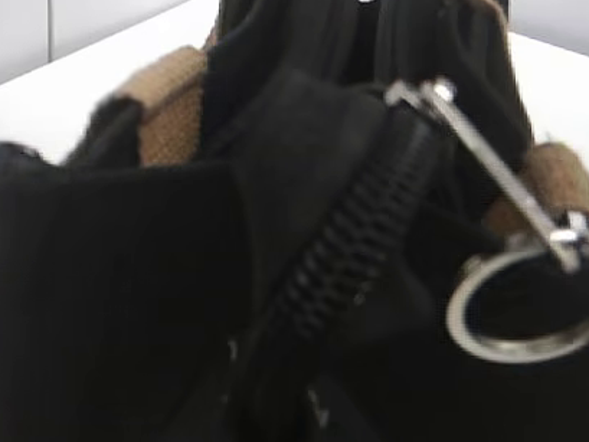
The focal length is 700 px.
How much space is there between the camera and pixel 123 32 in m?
0.625

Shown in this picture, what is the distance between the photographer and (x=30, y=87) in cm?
52.5

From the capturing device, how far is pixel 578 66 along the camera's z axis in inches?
30.47

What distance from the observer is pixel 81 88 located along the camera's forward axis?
1.769 ft

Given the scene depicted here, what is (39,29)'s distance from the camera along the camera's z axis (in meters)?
0.573

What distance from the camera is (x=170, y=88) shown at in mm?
164

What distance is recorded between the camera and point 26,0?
546mm

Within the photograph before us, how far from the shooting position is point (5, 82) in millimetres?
559
